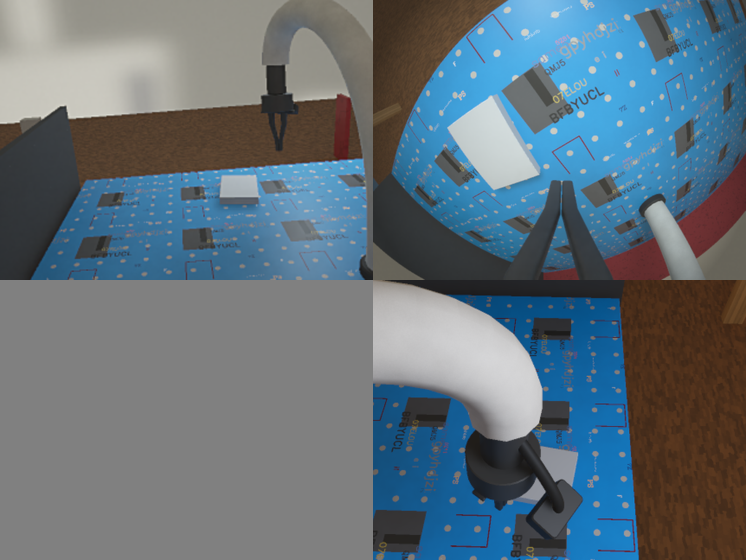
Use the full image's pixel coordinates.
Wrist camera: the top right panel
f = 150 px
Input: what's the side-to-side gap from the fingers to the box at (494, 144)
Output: It comes to 0.106 meters left.
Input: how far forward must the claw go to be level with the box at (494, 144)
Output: Around 0.102 meters forward.
